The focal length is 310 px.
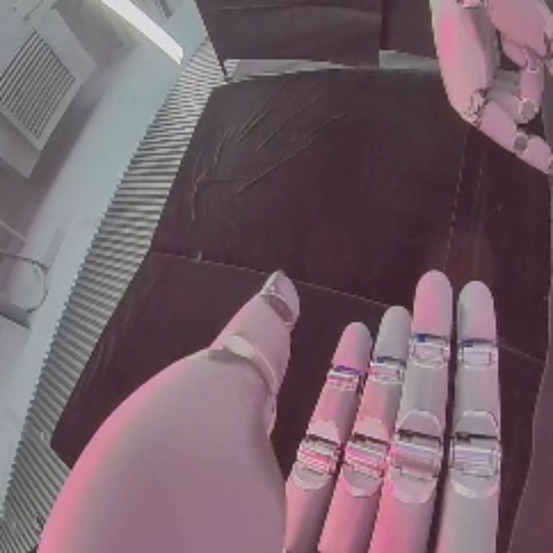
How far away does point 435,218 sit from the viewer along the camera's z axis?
77.4 centimetres

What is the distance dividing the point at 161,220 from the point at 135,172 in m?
0.492

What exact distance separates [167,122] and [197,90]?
0.215 m

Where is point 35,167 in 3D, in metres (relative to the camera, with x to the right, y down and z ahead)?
(-1.577, -0.695, 1.713)

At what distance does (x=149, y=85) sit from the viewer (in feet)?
6.027

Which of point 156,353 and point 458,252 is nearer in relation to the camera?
point 458,252

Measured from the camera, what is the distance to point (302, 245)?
88.8 centimetres

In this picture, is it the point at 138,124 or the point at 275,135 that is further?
the point at 138,124

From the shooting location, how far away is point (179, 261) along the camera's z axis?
1038 mm

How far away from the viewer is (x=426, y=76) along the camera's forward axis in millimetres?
1038

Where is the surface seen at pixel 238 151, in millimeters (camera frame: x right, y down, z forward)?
(-136, -382, 1164)

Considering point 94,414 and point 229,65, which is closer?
point 94,414

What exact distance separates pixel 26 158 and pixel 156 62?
3.219ft

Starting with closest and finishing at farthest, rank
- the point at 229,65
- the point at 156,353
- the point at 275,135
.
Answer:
the point at 156,353 < the point at 275,135 < the point at 229,65

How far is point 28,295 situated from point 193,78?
4.461ft

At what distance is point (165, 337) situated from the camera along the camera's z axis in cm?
92.2

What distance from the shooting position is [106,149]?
1.670 metres

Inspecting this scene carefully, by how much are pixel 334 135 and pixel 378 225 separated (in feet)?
1.129

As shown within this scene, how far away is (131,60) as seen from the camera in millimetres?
2000

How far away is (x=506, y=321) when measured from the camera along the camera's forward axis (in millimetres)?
605

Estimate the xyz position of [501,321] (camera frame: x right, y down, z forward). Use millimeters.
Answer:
(514, 50, 607)

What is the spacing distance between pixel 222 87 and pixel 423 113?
0.901 meters

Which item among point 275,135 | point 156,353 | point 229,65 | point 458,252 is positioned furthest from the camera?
point 229,65
